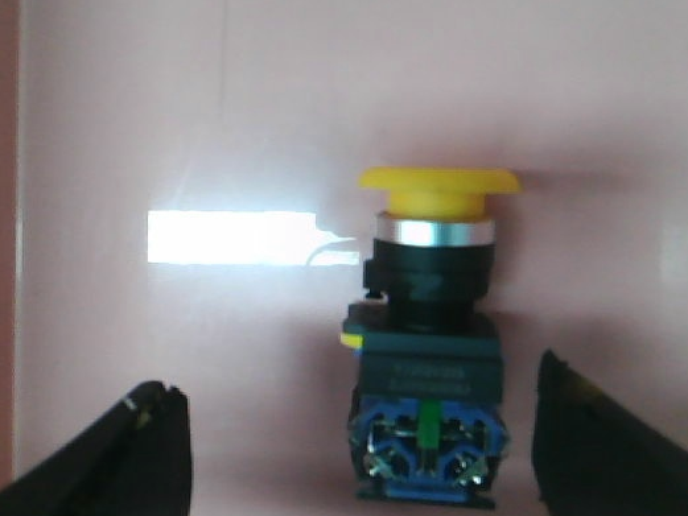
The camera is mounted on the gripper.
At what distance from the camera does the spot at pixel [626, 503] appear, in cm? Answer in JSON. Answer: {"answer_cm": 8.3}
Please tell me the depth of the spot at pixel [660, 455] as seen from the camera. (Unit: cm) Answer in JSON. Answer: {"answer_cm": 8.4}
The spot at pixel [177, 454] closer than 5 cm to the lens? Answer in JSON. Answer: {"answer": false}
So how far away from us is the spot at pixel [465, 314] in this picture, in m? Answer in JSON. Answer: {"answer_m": 0.150}
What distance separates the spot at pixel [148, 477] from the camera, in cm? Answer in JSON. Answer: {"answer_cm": 9.9}
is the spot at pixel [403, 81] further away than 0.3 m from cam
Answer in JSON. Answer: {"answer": false}
